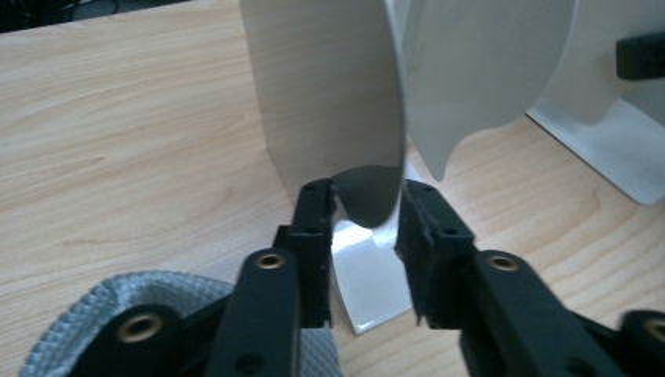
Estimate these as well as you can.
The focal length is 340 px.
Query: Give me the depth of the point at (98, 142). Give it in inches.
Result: 9.3 in, roughly.
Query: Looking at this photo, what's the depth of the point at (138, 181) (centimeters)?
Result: 21.9 cm or so.
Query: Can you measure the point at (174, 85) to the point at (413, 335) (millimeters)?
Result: roughly 249 mm
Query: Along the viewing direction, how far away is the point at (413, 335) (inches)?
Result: Around 6.9 in.
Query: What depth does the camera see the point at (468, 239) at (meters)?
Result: About 0.079 m.
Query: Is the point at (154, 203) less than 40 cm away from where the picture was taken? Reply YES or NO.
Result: YES.
